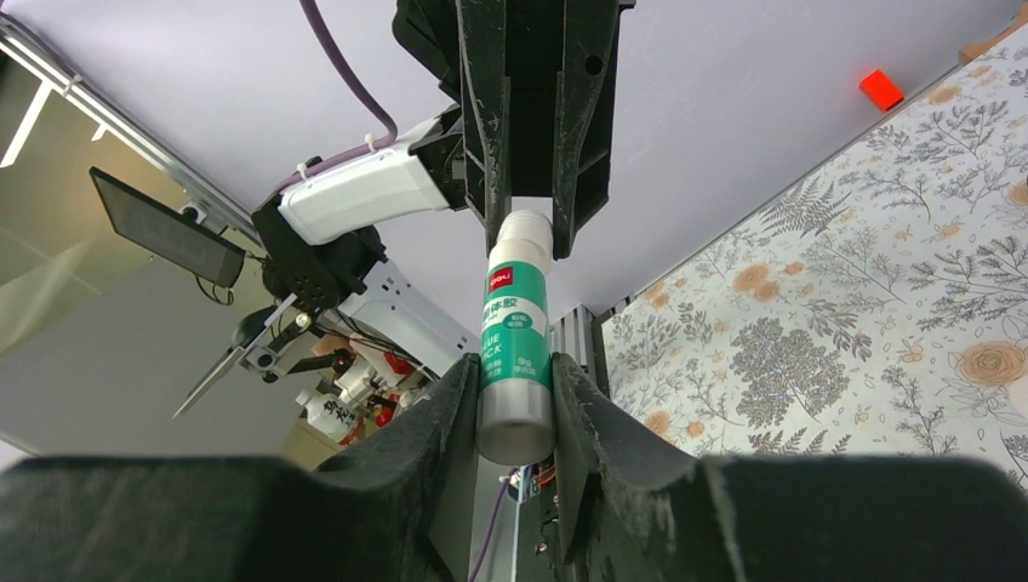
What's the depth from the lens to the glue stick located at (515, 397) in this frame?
123 millimeters.
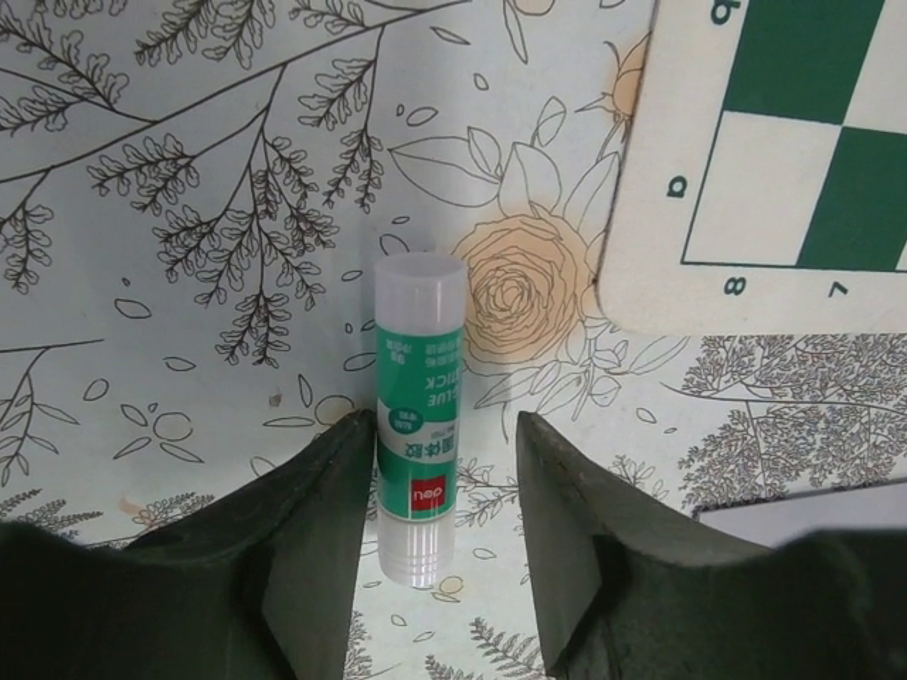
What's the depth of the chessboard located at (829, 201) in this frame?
160 millimeters.
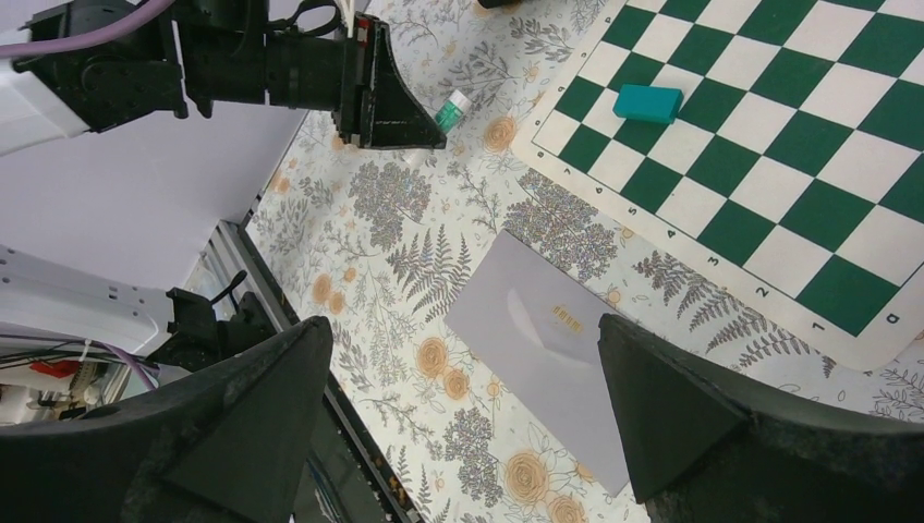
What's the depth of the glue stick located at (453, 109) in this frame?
436 millimeters.
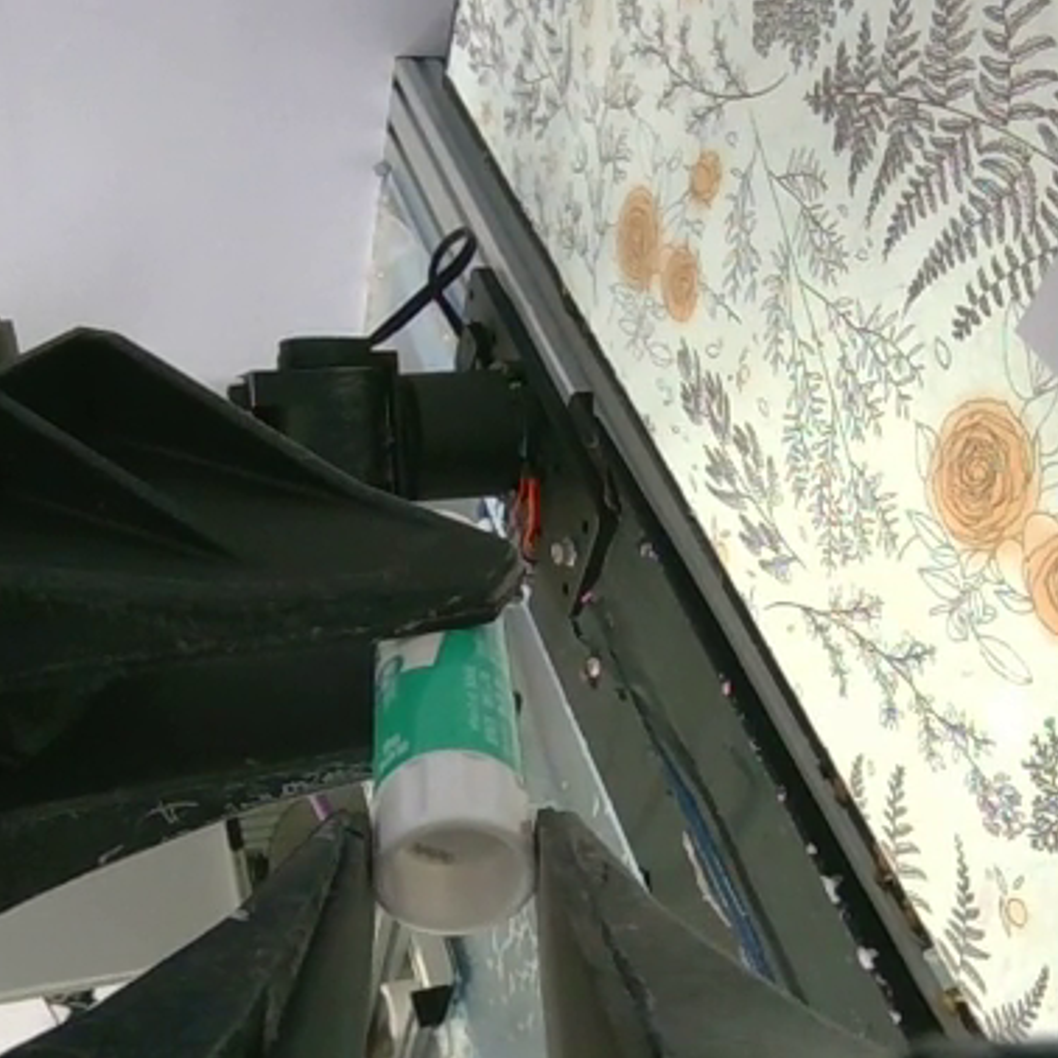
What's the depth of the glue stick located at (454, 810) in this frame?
139 millimeters.
